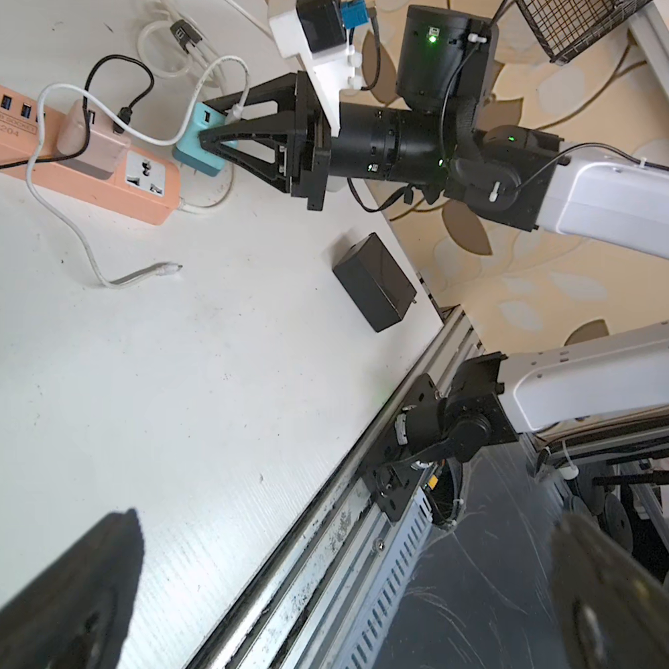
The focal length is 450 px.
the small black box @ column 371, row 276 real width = 10 centimeters
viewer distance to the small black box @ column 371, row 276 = 56 centimeters
